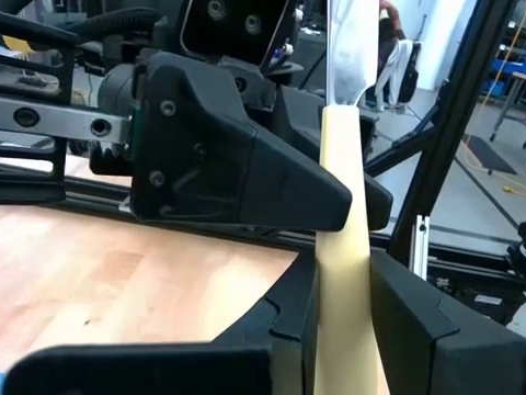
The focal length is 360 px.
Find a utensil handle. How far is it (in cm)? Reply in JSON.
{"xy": [347, 349], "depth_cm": 9.2}
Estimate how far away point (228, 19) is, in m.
0.166
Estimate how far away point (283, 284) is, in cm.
8.2
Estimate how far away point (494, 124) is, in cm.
510.4
